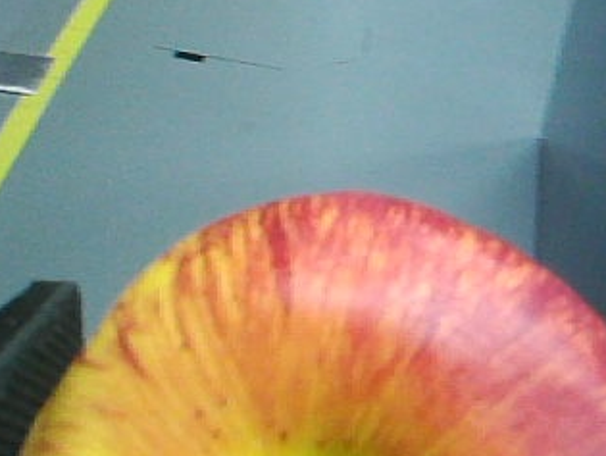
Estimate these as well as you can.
Depth-wise, the spot at pixel (x=580, y=72) exceeds the spot at pixel (x=599, y=270) by 30 cm.
The vector from the spot at pixel (x=372, y=233) to the spot at pixel (x=599, y=270) has a length of 100 cm.
The z-distance from the camera to the spot at pixel (x=505, y=399) is 9 cm.
The z-distance from the camera to the spot at pixel (x=204, y=437) is 9 cm.
The spot at pixel (x=151, y=208) is at a depth of 168 cm.
From the look of it, the spot at pixel (x=372, y=233) is 10 cm from the camera.
Looking through the camera, the spot at pixel (x=324, y=187) is about 171 cm away.
